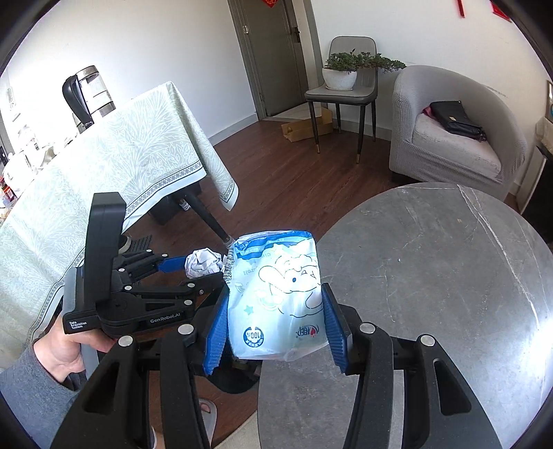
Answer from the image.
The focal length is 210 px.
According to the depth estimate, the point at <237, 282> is 114 millimetres from the camera.
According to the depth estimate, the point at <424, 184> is 254 millimetres from the camera.
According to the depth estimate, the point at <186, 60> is 1247 millimetres from the camera.
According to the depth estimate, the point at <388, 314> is 158 millimetres from the camera.
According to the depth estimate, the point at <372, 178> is 1096 millimetres from the camera.
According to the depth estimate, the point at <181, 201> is 1158 millimetres from the camera.
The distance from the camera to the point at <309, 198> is 1076 millimetres.
